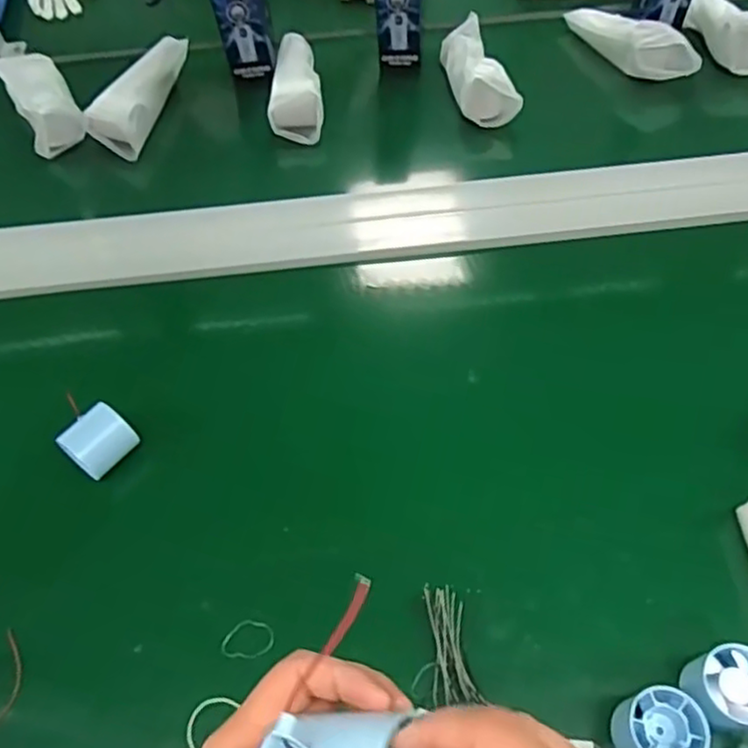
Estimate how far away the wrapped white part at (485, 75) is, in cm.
96.8
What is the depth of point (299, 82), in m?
0.939
